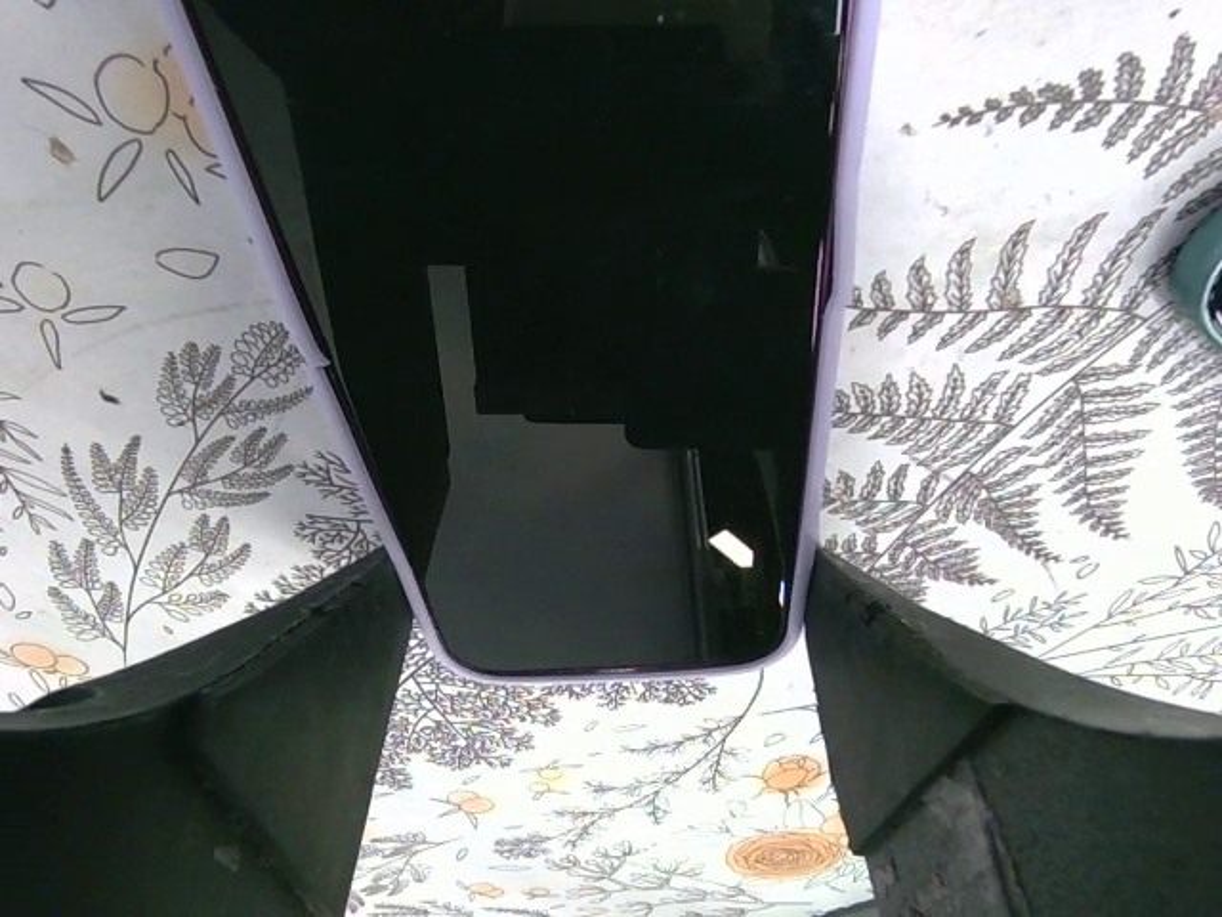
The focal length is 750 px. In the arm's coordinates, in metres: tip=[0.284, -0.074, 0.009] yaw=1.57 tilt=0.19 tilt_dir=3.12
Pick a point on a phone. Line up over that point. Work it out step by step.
Phone: at (566, 243)
Going straight down, the gripper lands at: (604, 562)
Error right in the picture ≈ -0.005 m
Error up in the picture ≈ 0.070 m
Picture right, in the arm's axes = (cos(yaw), sin(yaw)) = (cos(1.57), sin(1.57)) = (0.001, 1.000)
Picture up, in the arm's axes = (-sin(yaw), cos(yaw)) = (-1.000, 0.001)
Move = error right · picture right + error up · picture up = -0.005 · (0.001, 1.000) + 0.070 · (-1.000, 0.001) = (-0.070, -0.005) m
New position = tip + move = (0.284, -0.074) + (-0.070, -0.005) = (0.214, -0.079) m
Distance to move = √((-0.070)² + (-0.005)²) = 0.070 m
Lined up to begin with (within 0.02 m)? 0.070 ≥ 0.02, so no
